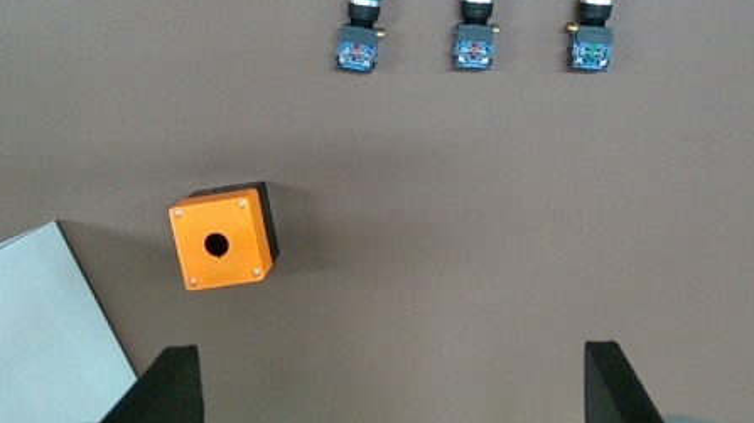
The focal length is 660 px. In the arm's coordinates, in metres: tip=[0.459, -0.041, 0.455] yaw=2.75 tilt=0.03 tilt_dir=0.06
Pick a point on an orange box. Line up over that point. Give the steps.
Orange box: pixel (223, 224)
Going straight down, the gripper lands at: (431, 118)
Error right in the image ≈ -0.183 m
Error up in the image ≈ -0.085 m
Image right, in the arm's axes = (cos(yaw), sin(yaw)) = (cos(2.75), sin(2.75)) = (-0.924, 0.382)
Image up, in the arm's axes = (-sin(yaw), cos(yaw)) = (-0.382, -0.924)
Move = error right × image right + error up × image up = -0.183 × (-0.924, 0.382) + (-0.085) × (-0.382, -0.924) = (0.202, 0.009) m
Goal = tip + move = (0.459, -0.041) + (0.202, 0.009) = (0.661, -0.032) m
Distance to move = √(0.202² + 0.009²) = 0.202 m
Already lined up (within 0.02 m)? 0.202 ≥ 0.02, so no
